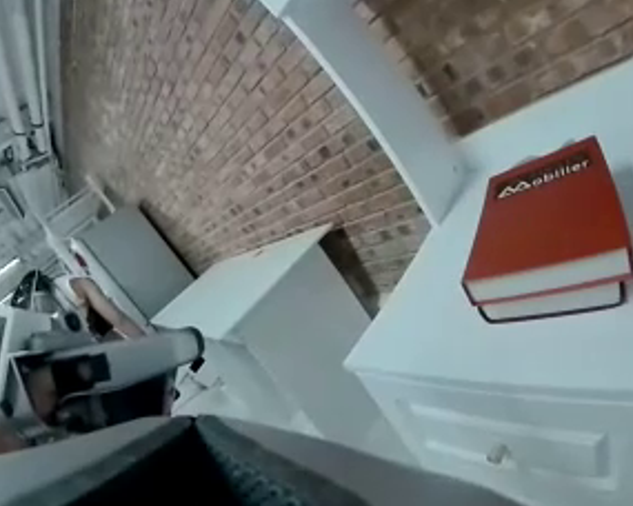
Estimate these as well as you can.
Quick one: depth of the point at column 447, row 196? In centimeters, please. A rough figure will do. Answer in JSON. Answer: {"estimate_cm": 76}
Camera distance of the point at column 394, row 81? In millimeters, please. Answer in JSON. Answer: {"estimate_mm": 731}
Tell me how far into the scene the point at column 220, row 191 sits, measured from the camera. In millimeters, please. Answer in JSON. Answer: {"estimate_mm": 1637}
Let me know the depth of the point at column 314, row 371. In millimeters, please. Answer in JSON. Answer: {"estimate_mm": 1189}
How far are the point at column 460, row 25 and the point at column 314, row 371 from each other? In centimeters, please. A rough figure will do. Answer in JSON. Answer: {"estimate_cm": 109}
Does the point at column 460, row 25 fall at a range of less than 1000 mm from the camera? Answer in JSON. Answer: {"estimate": true}
